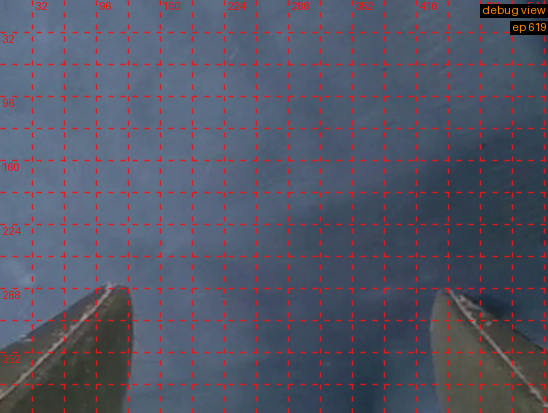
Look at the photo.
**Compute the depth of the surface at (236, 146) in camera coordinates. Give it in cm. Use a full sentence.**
In this image, the depth of the surface at (236, 146) is roughly 18.4 centimeters.

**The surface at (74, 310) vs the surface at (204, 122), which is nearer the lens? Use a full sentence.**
Of the surface at (74, 310) and the surface at (204, 122), the one in front from the camera's view is the surface at (74, 310).

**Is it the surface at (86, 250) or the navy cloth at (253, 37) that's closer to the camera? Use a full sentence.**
The nearer to the camera, of the surface at (86, 250) and the navy cloth at (253, 37), is the navy cloth at (253, 37).

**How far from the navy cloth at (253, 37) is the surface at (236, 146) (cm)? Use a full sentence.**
The 3D distance between the surface at (236, 146) and the navy cloth at (253, 37) comes to 2.6 centimeters.

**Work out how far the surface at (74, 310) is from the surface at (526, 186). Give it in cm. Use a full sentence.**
The distance separating the surface at (74, 310) and the surface at (526, 186) is roughly 9.5 centimeters.

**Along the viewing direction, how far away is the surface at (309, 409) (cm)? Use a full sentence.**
In this image, the depth of the surface at (309, 409) is roughly 19.3 centimeters.

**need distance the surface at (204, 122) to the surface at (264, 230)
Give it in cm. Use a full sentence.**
The segment joining the surface at (204, 122) and the surface at (264, 230) has a length of 2.9 centimeters.

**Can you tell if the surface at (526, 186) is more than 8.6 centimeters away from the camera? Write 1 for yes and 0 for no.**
1

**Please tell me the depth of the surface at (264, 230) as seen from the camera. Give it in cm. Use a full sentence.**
Relative to the camera, the surface at (264, 230) sits at a depth of 18.7 centimeters.

